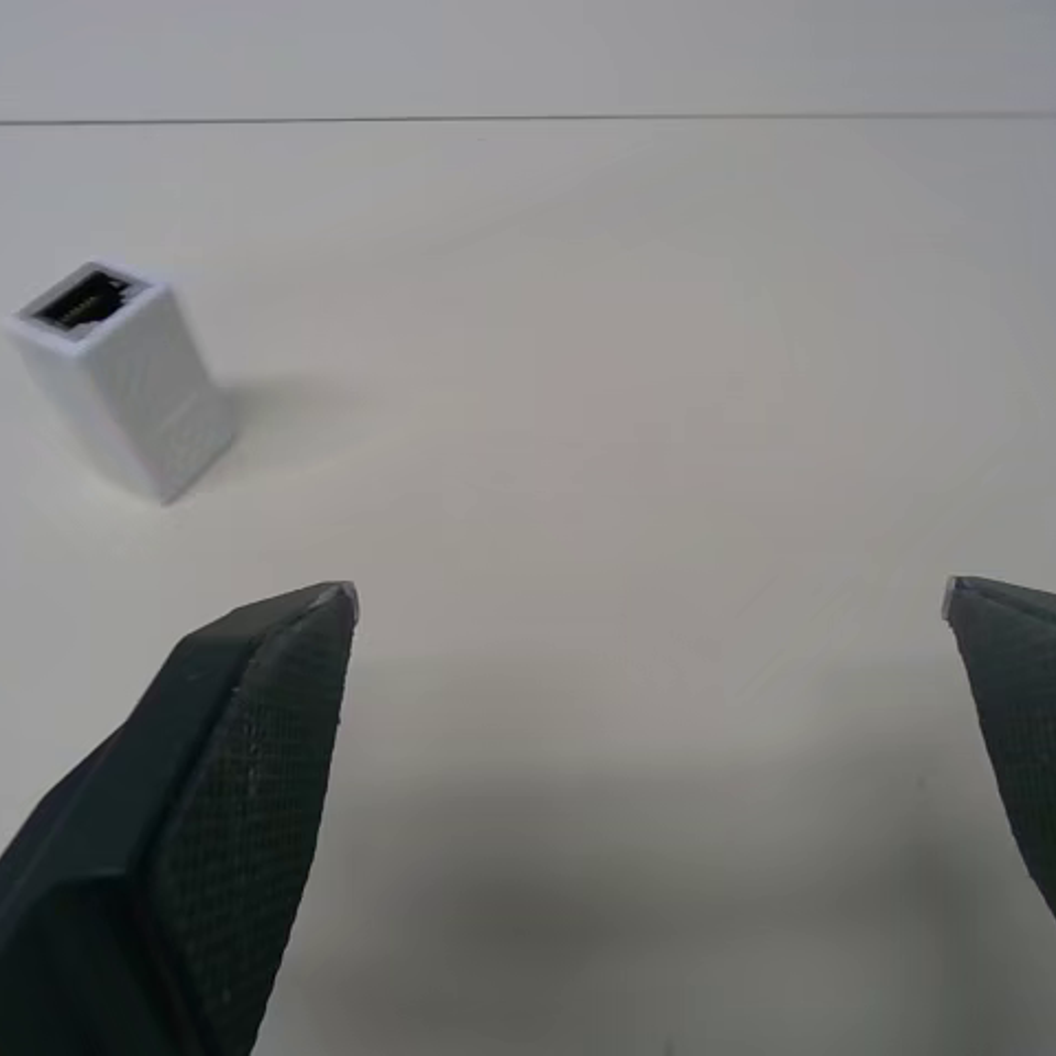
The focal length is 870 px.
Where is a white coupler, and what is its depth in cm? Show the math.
Pixel: (122, 375)
Edges: (64, 277), (201, 477)
Size in the image = √((201 - 64)² + (477 - 277)²) = 242 px
Physical size ≈ 4.1 cm
Distance = focal length × physical size / size in the image = 870 × 4.1 / 242 = 14.7 cm
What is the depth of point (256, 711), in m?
0.07
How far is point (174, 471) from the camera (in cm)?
16.0
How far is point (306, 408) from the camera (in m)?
0.18
